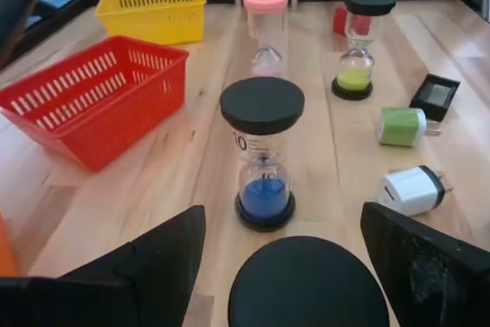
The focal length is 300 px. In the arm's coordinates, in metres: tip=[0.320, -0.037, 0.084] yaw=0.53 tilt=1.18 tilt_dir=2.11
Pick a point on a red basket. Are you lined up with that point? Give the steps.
Red basket: at (86, 105)
Going straight down, the gripper lands at: (283, 317)
Offset right in the picture ~ -0.205 m
Offset up in the picture ~ 0.216 m
Picture right, in the arm's axes = (cos(yaw), sin(yaw)) = (cos(0.53), sin(0.53)) = (0.863, 0.506)
Picture up, in the arm's axes = (-sin(yaw), cos(yaw)) = (-0.506, 0.863)
Move = offset right * picture right + offset up * picture up = -0.205 * (0.863, 0.506) + 0.216 * (-0.506, 0.863) = (-0.286, 0.083) m
Goal = tip + move = (0.320, -0.037) + (-0.286, 0.083) = (0.034, 0.046) m
Distance to move = sqrt((-0.286)**2 + 0.083**2) = 0.298 m
Lined up (within 0.02 m)? 0.298 >= 0.02, so no
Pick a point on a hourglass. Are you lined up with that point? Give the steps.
Hourglass: at (261, 100)
Going straight down, the gripper lands at: (283, 317)
Offset right in the picture ~ -0.009 m
Offset up in the picture ~ 0.071 m
Picture right, in the arm's axes = (cos(yaw), sin(yaw)) = (cos(0.53), sin(0.53)) = (0.863, 0.506)
Picture up, in the arm's axes = (-sin(yaw), cos(yaw)) = (-0.506, 0.863)
Move = offset right * picture right + offset up * picture up = -0.009 * (0.863, 0.506) + 0.071 * (-0.506, 0.863) = (-0.044, 0.057) m
Goal = tip + move = (0.320, -0.037) + (-0.044, 0.057) = (0.276, 0.020) m
Distance to move = sqrt((-0.044)**2 + 0.057**2) = 0.072 m
Lined up (within 0.02 m)? 0.072 >= 0.02, so no
